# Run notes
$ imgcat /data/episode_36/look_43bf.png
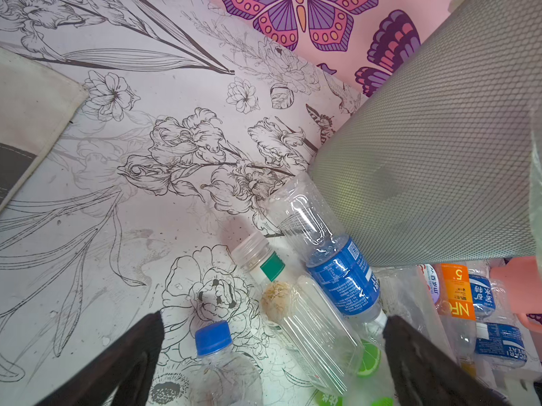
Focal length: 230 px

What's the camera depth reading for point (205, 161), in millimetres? 291 millimeters
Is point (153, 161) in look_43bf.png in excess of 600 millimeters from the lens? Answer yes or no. no
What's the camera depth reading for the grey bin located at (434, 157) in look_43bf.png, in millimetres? 191 millimeters
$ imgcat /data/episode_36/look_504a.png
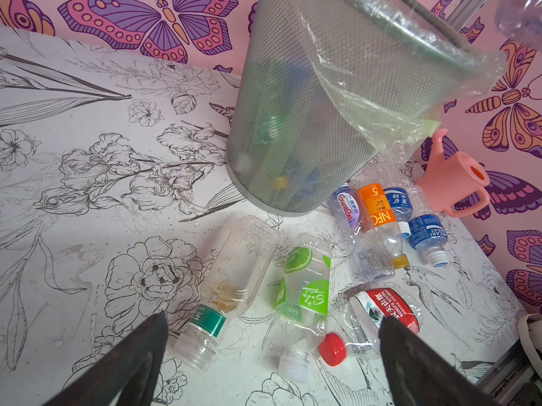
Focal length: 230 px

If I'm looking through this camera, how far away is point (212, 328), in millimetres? 232 millimeters
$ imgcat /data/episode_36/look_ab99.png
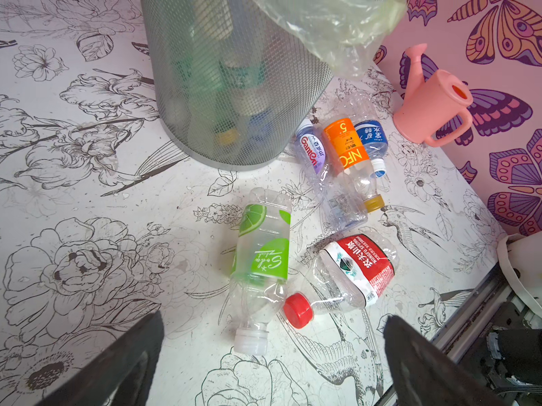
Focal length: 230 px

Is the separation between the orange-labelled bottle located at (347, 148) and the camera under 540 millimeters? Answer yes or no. yes
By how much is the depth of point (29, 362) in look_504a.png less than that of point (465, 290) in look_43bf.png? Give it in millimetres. 146 millimeters
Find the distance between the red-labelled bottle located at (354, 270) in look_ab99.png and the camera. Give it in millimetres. 296 millimeters
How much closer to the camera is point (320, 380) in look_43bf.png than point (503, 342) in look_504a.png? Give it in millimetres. 218 millimeters
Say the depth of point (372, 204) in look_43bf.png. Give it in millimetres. 255 millimeters
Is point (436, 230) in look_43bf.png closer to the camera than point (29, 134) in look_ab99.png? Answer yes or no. yes
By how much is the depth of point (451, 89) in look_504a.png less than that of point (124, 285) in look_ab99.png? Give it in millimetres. 39 millimeters
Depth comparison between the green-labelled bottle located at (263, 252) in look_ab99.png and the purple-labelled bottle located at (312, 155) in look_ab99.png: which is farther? the purple-labelled bottle
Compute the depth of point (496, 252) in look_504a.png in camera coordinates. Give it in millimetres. 595 millimeters
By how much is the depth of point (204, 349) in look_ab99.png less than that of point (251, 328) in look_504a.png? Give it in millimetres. 55 millimeters
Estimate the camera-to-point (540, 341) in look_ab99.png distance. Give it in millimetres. 294 millimeters
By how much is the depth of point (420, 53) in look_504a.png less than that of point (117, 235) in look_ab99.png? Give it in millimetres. 85 millimeters
